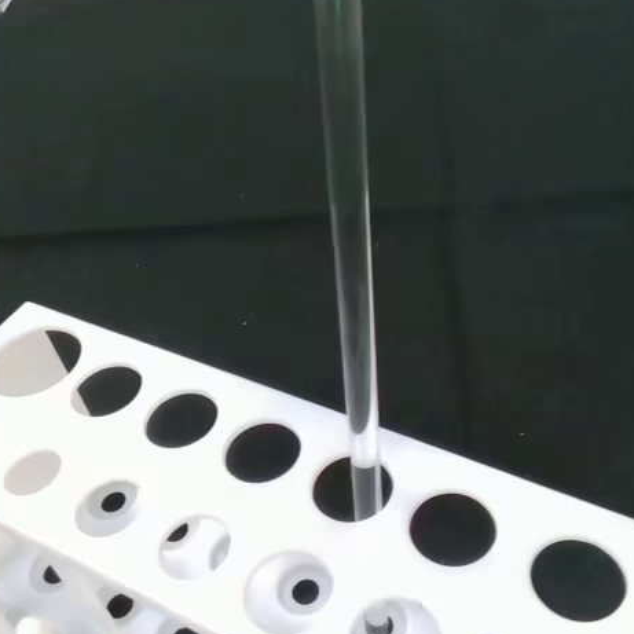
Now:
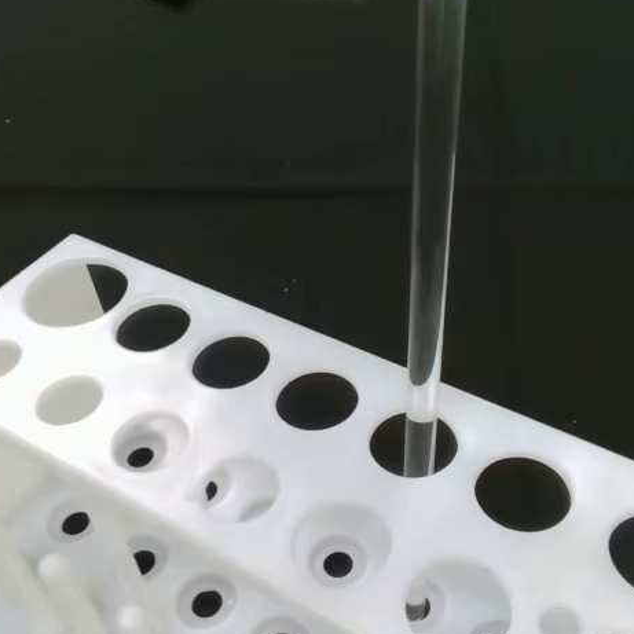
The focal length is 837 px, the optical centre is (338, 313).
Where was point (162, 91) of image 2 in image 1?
[116, 128]
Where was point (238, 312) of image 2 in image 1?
[187, 370]
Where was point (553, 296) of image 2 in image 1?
[500, 309]
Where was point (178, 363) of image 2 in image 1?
[132, 424]
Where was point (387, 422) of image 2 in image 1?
[330, 467]
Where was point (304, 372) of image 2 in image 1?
[251, 424]
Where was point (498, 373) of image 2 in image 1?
[450, 390]
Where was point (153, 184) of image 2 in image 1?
[112, 225]
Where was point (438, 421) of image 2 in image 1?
[379, 465]
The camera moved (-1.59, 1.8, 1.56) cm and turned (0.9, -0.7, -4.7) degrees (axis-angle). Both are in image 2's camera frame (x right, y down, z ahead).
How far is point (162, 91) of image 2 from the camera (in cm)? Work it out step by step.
Same point in image 1: (116, 128)
Lens distortion: small
Without the rotation = (116, 128) rotated by (-0.9, 0.7, 4.7) degrees = (143, 125)
Shift in y = 125 - 91 = 34 px
Pixels from centre = 125 - 313 = -188 px
Depth = (focal length * move down - pixels from centre * move ahead) / shift = (837 * 1.8 - (-188) * 1.56) / 34 = (1506.6 - (-293.28)) / 34 = 1799.88 / 34 = 52.9 cm
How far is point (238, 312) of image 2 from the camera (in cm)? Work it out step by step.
Same point in image 1: (187, 370)
Lens distortion: small
Without the rotation = (187, 370) rotated by (-0.9, 0.7, 4.7) degrees = (193, 371)
Shift in y = 371 - 312 = 59 px
Pixels from centre = 371 - 313 = 58 px
Depth = (focal length * move down - pixels from centre * move ahead) / shift = (837 * 1.8 - 58 * 1.56) / 59 = (1506.6 - 90.48) / 59 = 1416.12 / 59 = 24.0 cm
